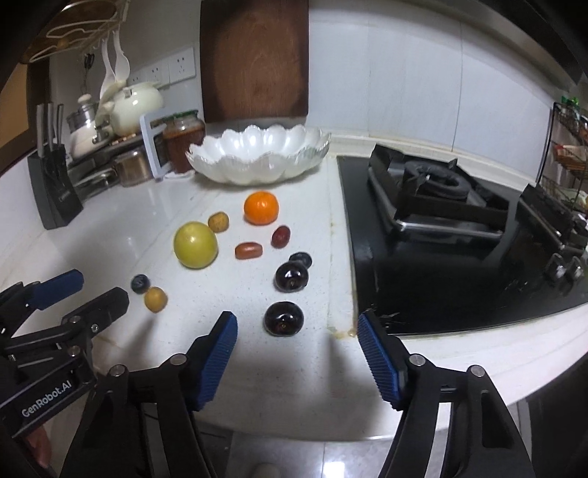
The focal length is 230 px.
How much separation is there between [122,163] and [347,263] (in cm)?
56.5

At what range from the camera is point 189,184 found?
1.361 feet

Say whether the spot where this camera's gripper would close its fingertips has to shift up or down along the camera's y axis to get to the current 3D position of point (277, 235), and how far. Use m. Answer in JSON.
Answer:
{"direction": "up", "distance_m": 0.055}

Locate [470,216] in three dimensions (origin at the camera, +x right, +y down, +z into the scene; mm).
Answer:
(236, -49, 240)

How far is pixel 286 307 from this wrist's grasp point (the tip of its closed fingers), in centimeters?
3.7

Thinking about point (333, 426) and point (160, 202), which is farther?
point (160, 202)

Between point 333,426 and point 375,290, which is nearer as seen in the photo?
point 333,426

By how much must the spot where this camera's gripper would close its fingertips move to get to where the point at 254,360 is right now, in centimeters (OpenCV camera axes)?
(-3.3, 4.3, 2.5)

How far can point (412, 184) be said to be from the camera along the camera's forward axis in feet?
0.807

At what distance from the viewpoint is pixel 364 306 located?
0.179 meters

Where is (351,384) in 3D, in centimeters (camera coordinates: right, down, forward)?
(3.8, 9.2, 13.7)

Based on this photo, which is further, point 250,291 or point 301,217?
point 301,217

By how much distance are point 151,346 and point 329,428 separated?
157 mm

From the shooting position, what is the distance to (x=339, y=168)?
0.441m

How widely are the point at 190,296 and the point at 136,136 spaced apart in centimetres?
43.6

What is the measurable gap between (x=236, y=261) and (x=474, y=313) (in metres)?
0.251

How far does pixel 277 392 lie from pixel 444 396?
0.365 feet

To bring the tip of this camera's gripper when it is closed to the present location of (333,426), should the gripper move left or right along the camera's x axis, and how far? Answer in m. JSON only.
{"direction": "right", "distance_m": 0.022}

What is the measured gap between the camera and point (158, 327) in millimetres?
170

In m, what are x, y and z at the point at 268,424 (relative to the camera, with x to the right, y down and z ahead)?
(-0.019, 0.112, 0.116)

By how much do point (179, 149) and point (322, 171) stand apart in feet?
1.049

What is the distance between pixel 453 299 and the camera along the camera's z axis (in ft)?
0.587

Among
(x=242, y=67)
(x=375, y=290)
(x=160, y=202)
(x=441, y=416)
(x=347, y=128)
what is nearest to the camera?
(x=441, y=416)

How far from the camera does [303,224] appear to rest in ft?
0.938

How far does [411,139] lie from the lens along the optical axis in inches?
19.47

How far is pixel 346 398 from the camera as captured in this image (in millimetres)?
129

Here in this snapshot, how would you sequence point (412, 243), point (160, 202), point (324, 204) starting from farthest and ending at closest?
1. point (160, 202)
2. point (324, 204)
3. point (412, 243)
